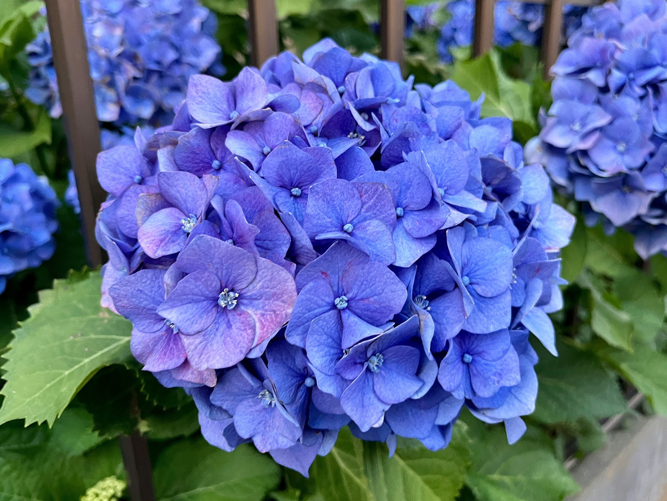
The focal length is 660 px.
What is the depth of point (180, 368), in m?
0.249
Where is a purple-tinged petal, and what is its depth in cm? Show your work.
Pixel: (268, 298)
Edge pixels: (261, 342), (273, 262)
Apparent size = √((273 - 261)² + (342 - 262)²) = 81 px
True size ≈ 2.9 cm
Distance = focal length × true size / apparent size = 660 × 2.9 / 81 = 23.6 cm
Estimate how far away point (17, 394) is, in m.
0.292
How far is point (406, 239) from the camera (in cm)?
25.5
